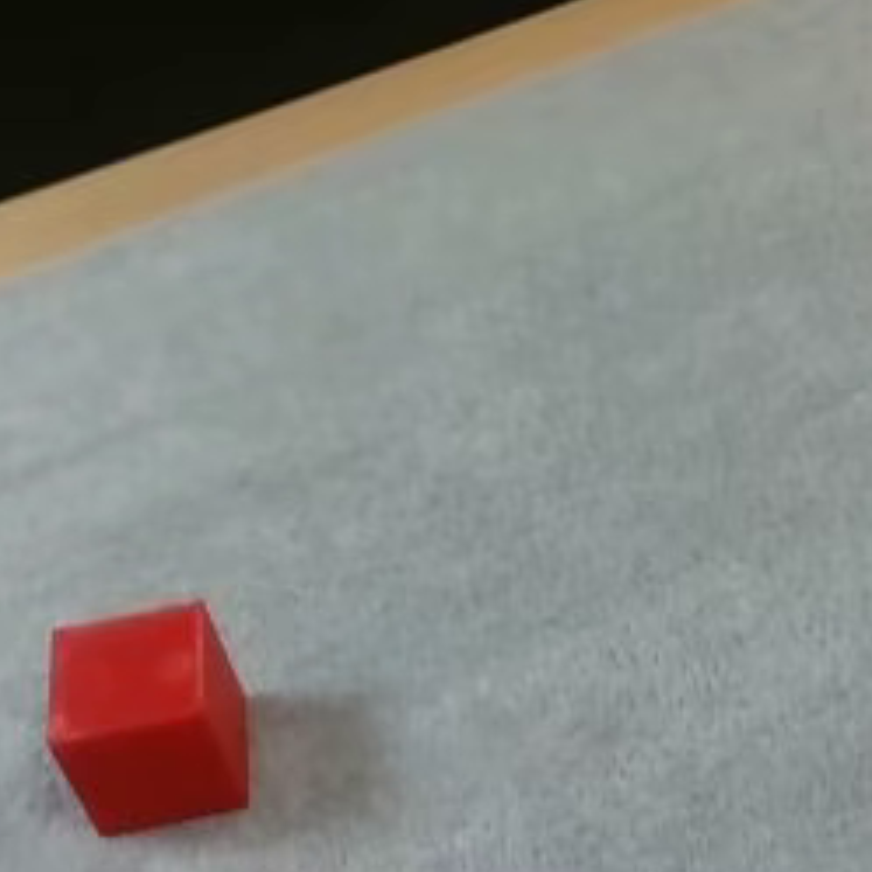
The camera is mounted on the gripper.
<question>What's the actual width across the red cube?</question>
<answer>Maybe 50 millimetres.</answer>
